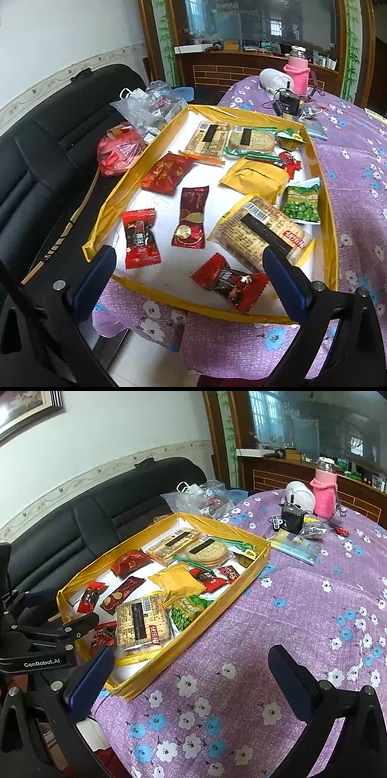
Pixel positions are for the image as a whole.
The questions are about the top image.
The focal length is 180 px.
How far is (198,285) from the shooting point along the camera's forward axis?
152 mm

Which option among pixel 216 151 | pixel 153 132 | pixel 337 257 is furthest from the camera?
pixel 153 132

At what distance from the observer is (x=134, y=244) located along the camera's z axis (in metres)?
0.172

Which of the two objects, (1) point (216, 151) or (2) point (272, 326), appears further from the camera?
(1) point (216, 151)

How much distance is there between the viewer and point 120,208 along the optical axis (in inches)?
7.69

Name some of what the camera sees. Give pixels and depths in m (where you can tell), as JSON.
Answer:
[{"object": "black sofa", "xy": [27, 167]}, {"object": "red bag", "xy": [119, 149], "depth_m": 0.740}, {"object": "dark red pack", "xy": [192, 222], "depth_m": 0.188}, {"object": "yellow-rimmed tray", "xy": [329, 226], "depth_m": 0.145}, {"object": "cracker pack", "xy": [262, 235], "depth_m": 0.163}, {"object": "yellow pack", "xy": [256, 178], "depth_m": 0.203}]

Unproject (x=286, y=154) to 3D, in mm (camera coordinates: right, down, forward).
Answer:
(144, -61, 254)

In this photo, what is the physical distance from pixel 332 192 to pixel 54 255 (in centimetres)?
85.0

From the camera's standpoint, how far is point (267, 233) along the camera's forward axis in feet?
0.540

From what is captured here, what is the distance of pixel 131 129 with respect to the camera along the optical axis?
81.8 cm

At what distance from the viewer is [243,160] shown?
0.796 feet

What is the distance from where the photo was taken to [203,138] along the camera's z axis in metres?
0.280

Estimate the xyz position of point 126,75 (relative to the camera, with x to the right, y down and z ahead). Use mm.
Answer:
(-463, -834, 1033)

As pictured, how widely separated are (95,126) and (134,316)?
3.276 ft

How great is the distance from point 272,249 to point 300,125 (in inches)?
11.14

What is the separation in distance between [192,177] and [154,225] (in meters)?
0.086

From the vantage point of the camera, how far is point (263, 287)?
0.413 ft

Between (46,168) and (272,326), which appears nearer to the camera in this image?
(272,326)
